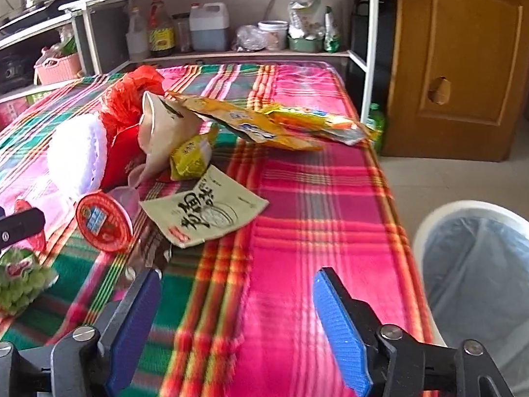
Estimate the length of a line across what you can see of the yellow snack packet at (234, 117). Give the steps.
Physical span ≈ 11.8 cm
Edges: (186, 95), (306, 150)
Apparent span = √((306 - 186)² + (150 - 95)²) = 132 px
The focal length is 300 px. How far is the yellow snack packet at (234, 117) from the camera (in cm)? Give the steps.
Depth = focal length × physical span / apparent span = 300 × 11.8 / 132 = 26.8 cm
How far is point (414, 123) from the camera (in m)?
1.05
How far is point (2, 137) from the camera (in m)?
0.40
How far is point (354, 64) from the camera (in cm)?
110.0
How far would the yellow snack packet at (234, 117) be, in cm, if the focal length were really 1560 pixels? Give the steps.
Depth = focal length × physical span / apparent span = 1560 × 11.8 / 132 = 139.5 cm
